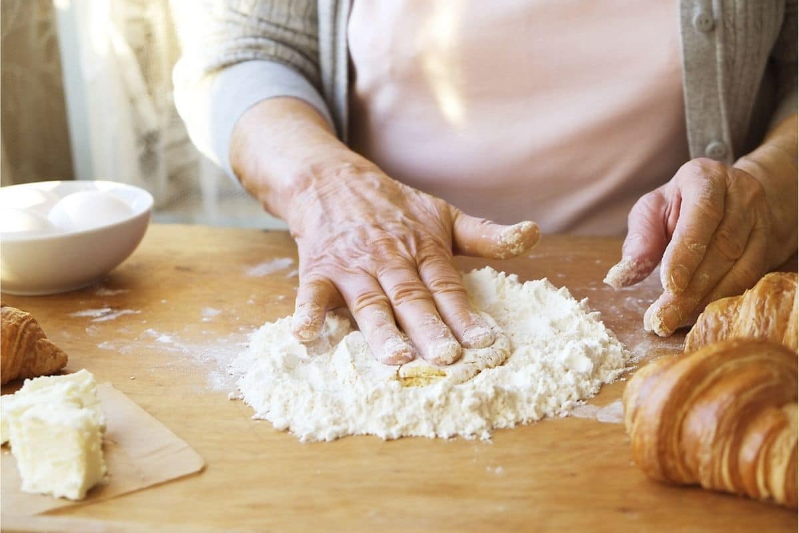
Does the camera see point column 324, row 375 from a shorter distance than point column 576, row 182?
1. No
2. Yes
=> 2
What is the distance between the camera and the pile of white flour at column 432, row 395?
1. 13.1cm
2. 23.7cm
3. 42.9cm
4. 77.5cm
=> 4
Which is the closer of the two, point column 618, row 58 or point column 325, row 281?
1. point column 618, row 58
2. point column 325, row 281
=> 2
